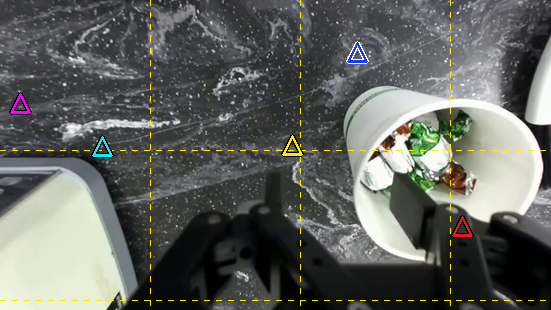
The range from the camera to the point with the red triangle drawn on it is 11.0 centimetres.
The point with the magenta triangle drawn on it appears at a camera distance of 24.6 centimetres.
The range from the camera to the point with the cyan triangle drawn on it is 26.0 centimetres.
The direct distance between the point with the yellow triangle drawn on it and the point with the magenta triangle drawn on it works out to 21.5 centimetres.
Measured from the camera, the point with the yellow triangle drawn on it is 26.1 centimetres away.
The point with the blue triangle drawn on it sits 23.4 centimetres from the camera.
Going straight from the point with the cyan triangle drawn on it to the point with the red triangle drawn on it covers 26.0 centimetres.
